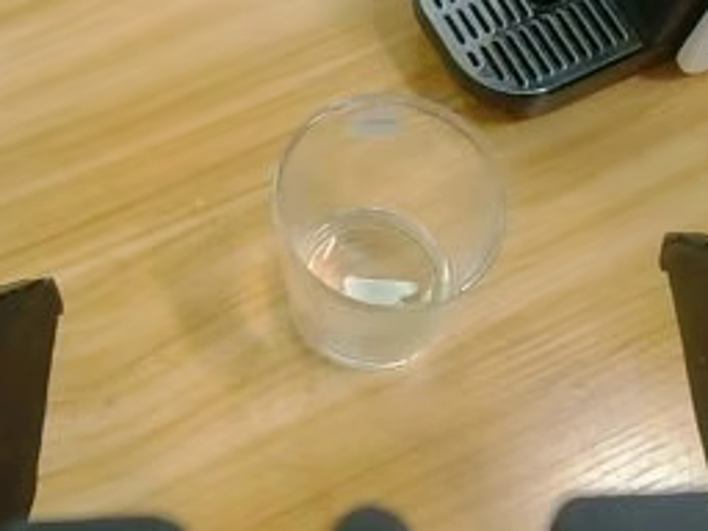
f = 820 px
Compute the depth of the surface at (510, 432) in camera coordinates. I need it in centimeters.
about 30.4 centimeters
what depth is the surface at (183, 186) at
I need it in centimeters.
about 33.2 centimeters
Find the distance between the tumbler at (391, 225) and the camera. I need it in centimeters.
about 33.1 centimeters
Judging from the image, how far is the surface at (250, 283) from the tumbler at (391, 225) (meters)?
about 0.061 meters
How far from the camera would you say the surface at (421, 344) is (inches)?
about 12.0 inches
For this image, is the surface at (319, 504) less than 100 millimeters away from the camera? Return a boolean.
false
